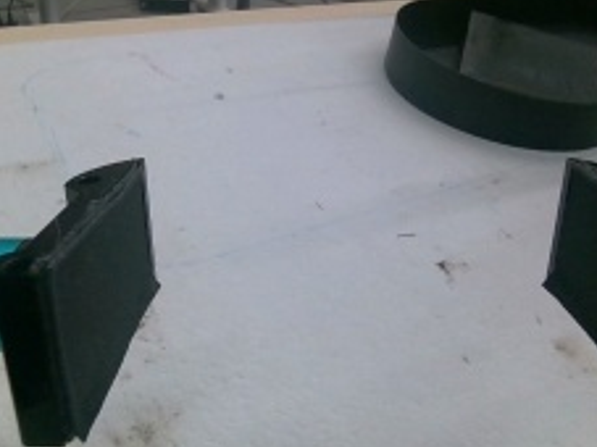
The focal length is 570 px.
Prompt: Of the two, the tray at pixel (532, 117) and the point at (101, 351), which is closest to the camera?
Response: The nearer one is the point at (101, 351).

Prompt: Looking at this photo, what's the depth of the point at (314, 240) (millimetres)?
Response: Around 229 mm.

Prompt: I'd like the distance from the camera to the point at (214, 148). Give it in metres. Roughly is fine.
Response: Approximately 0.27 m.

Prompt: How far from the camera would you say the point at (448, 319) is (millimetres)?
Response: Roughly 205 mm.

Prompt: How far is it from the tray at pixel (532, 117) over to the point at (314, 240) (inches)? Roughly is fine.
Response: Close to 6 in.

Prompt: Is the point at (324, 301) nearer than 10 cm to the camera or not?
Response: no

